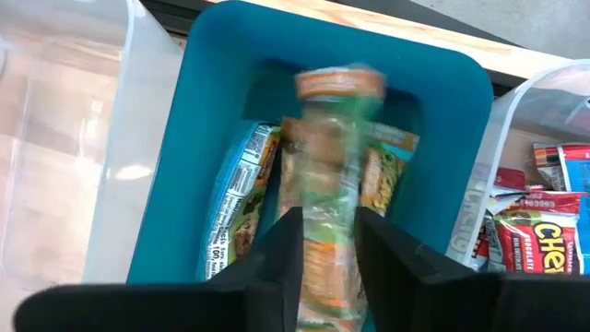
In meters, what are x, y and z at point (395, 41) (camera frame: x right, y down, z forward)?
(0.038, -0.049, 0.117)

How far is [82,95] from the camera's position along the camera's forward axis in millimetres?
201

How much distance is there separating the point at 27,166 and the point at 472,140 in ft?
0.892

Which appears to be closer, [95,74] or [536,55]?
[536,55]

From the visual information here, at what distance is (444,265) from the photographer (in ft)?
0.209

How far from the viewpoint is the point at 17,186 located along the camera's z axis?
0.207 meters

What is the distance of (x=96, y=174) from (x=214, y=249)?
10.6 cm

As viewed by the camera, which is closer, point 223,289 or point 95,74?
point 223,289

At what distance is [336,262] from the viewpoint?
0.145 metres

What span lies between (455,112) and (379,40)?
45mm

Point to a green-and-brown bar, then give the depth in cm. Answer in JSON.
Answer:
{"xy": [329, 175], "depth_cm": 14.6}

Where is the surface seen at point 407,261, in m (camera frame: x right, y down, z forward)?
(0.024, 0.021, 0.065)

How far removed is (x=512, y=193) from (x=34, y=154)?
0.291 m

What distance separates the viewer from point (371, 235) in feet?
0.267

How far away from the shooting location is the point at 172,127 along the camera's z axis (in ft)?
0.414

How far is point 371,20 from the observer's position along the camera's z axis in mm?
180

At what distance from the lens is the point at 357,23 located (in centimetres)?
18.0

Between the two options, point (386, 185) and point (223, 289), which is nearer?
point (223, 289)
